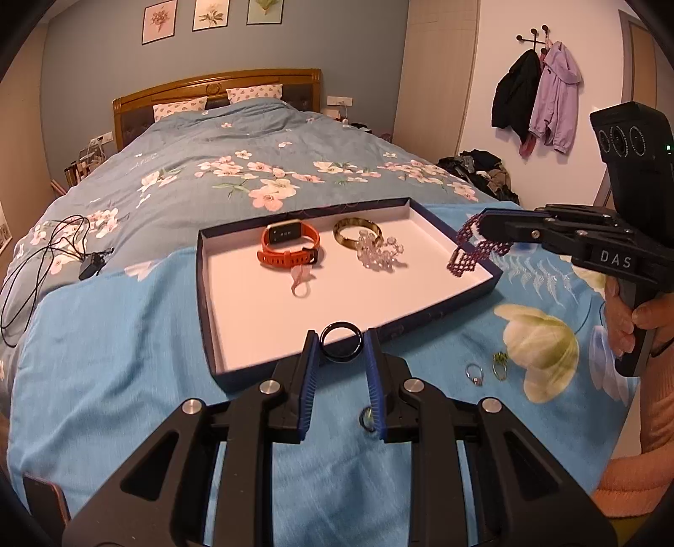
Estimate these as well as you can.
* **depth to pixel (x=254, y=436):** 5.6 cm
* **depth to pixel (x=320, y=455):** 13.5 cm
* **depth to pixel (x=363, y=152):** 100.4 cm
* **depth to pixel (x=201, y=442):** 5.3 cm
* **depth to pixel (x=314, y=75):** 173.6 cm
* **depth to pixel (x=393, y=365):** 9.3 cm
